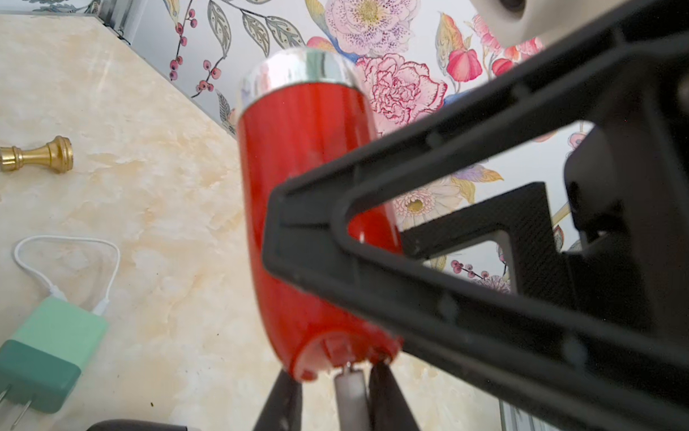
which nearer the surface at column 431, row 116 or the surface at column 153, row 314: the surface at column 431, row 116
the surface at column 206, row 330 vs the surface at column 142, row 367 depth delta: 46 mm
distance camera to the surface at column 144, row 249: 325 mm
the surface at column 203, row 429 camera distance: 270 mm
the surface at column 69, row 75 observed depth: 403 mm
